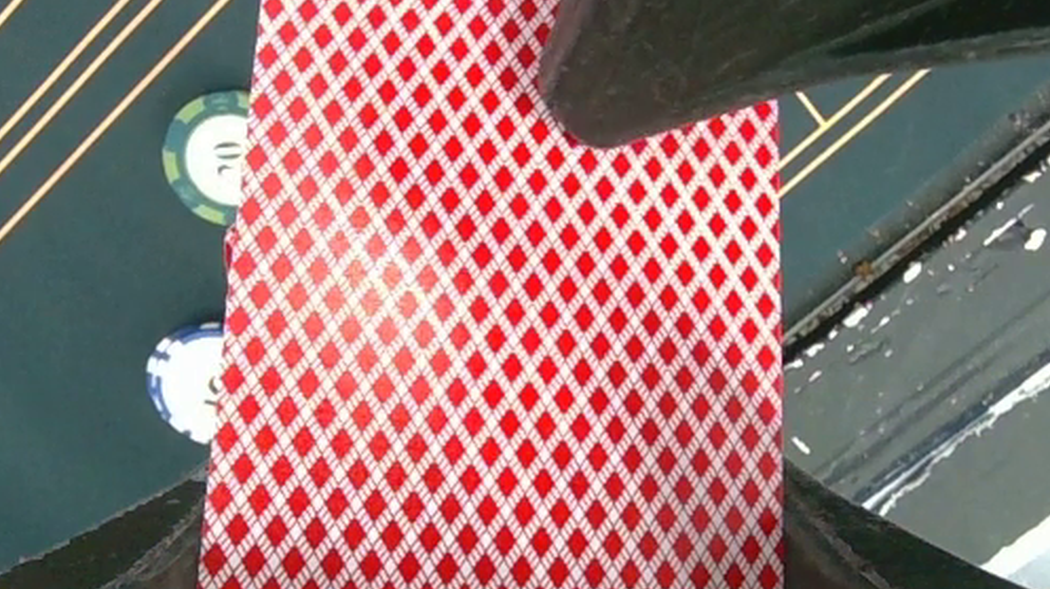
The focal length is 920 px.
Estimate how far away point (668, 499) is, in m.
0.097
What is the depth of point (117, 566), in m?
0.083
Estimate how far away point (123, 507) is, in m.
0.318
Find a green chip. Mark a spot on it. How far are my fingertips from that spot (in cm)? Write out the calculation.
Where the fingertips would meet: at (508, 432), depth: about 14.9 cm
Green chip: at (205, 163), depth: about 27.3 cm
Ahead = object depth - fingertip depth = 27.3 - 14.9 = 12.4 cm
Right of the fingertips: about -9.2 cm
Down from the fingertips: about -6.6 cm
Total distance = sqrt(ahead^2 + right^2 + down^2) = sqrt(12.4^2 + (-9.2)^2 + (-6.6)^2) = 16.8 cm
